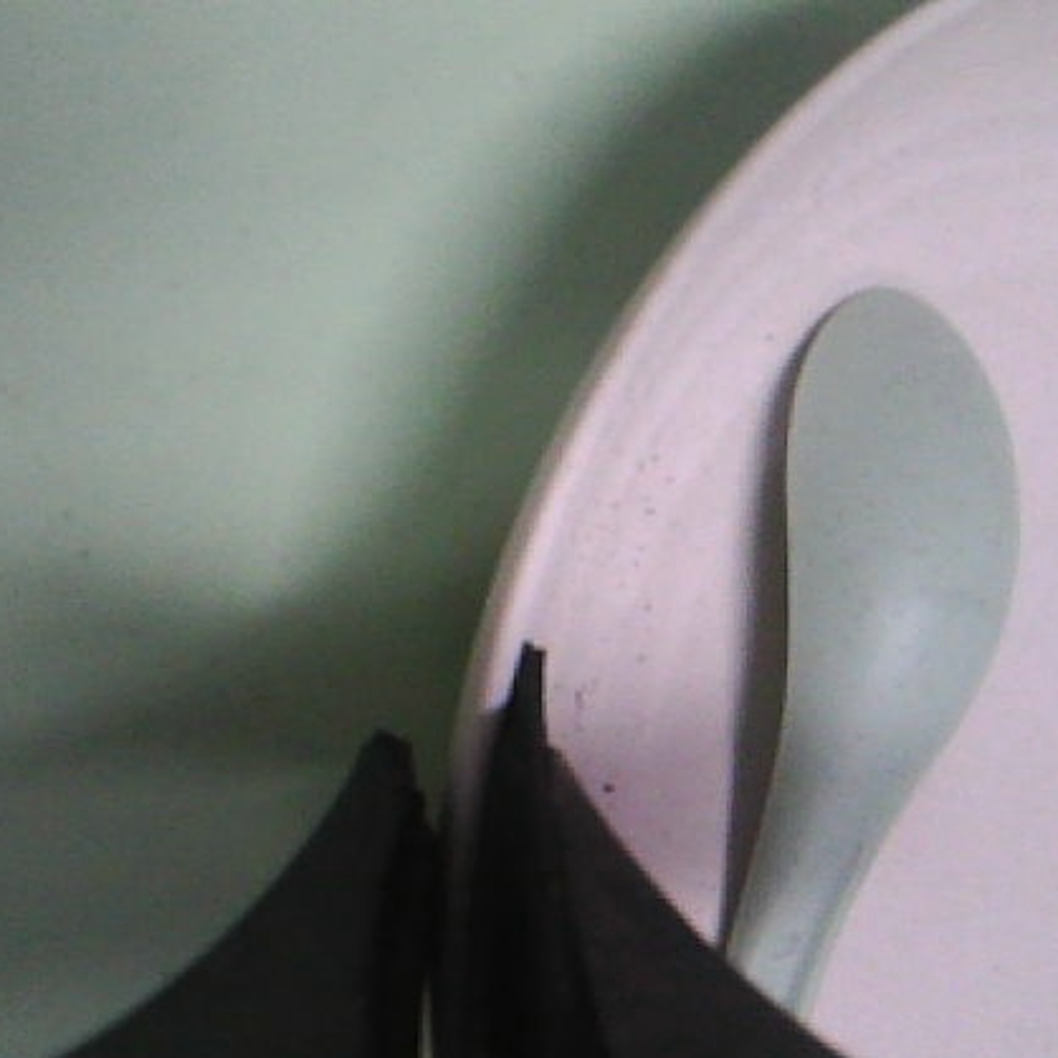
How long is the grey-green spoon in actual size? Report lengths in metres.
Answer: 0.081 meters
What's the z-distance of the grey-green spoon from the camera? Report lengths in metres.
Answer: 0.175 meters
At what distance from the camera does the plate at pixel (1056,170) appear? Report lengths in metres.
Answer: 0.180 meters
